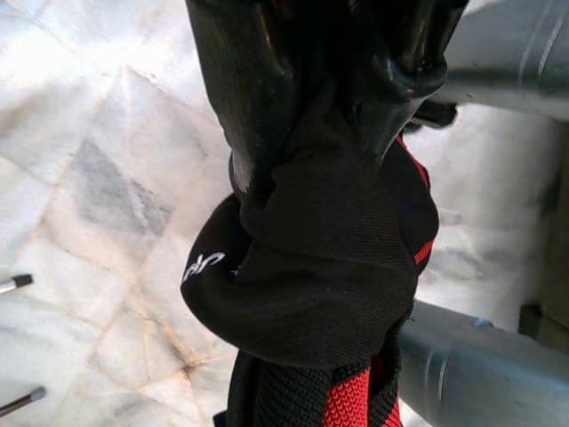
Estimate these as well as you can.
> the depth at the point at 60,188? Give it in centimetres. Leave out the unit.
76.8
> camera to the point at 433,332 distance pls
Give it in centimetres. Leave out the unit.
29.3
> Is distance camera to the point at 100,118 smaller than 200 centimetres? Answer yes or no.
yes
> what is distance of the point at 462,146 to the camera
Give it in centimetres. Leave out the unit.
82.2
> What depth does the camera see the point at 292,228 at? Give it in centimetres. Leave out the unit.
6.2
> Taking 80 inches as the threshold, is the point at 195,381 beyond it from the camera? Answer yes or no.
no
